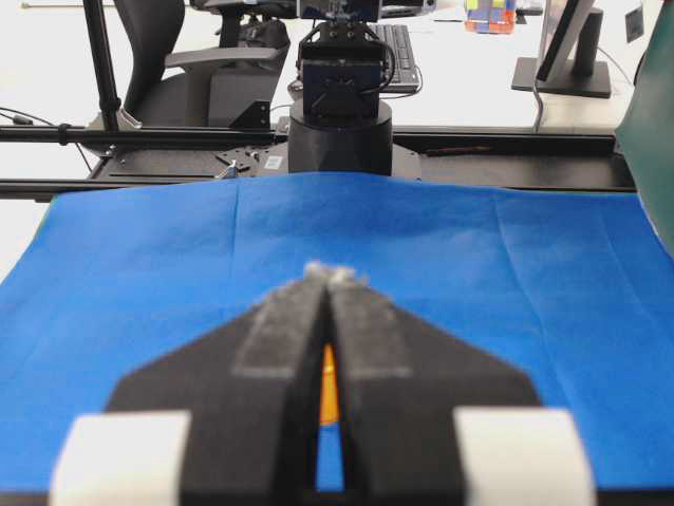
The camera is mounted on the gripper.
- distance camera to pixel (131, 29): 150.7 centimeters
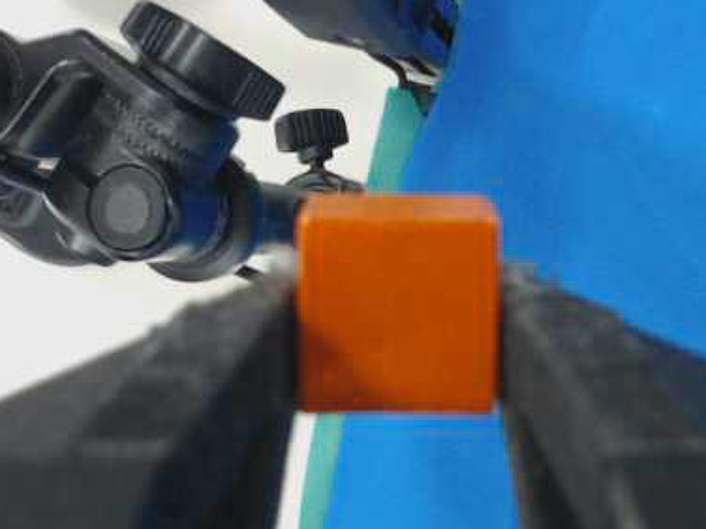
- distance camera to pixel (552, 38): 41.9 centimeters
